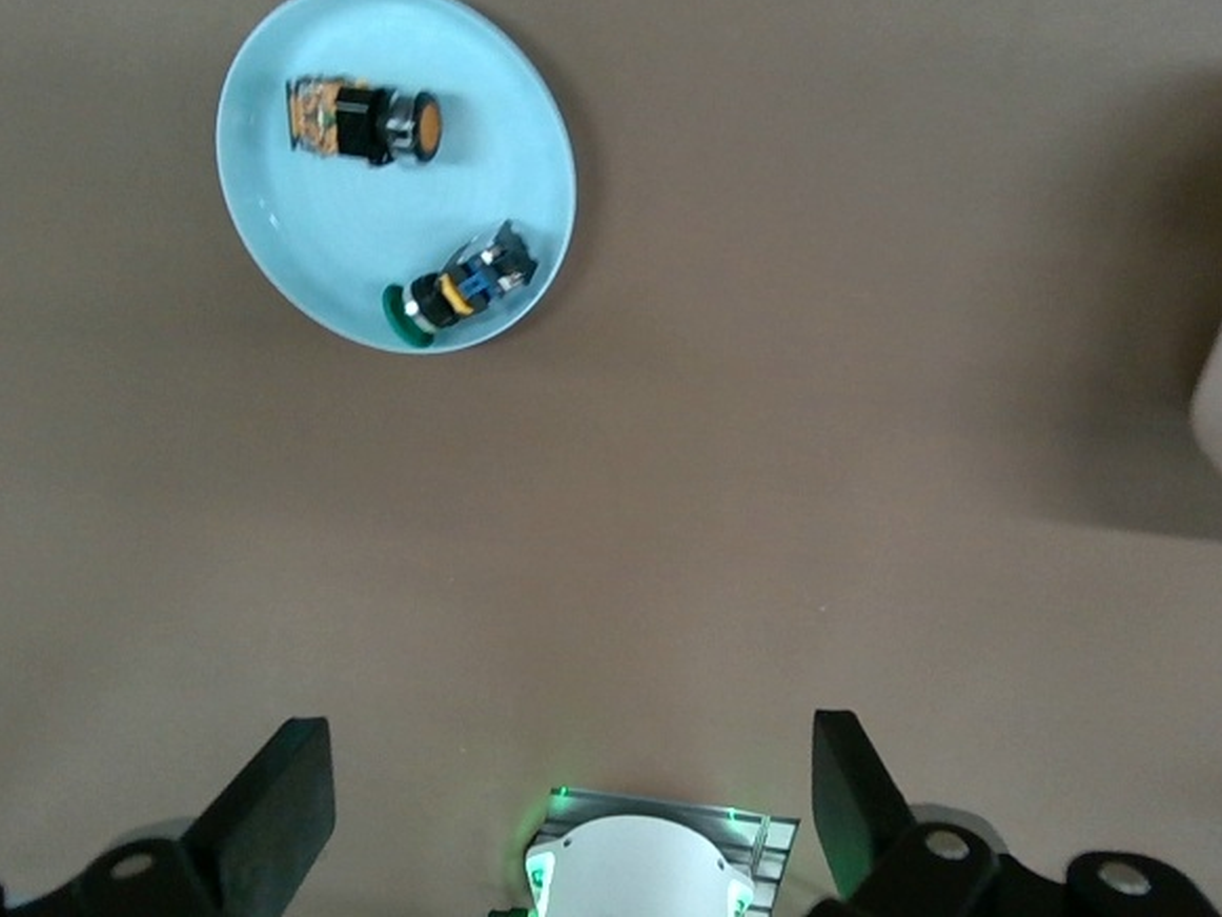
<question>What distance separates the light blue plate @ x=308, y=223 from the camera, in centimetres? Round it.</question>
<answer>44 cm</answer>
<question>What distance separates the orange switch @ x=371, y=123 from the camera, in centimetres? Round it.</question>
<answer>38 cm</answer>
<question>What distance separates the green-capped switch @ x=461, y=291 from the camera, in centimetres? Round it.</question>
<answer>42 cm</answer>
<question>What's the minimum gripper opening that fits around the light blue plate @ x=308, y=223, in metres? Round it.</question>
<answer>0.18 m</answer>
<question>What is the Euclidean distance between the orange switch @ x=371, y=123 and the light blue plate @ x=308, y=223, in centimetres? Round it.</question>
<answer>8 cm</answer>
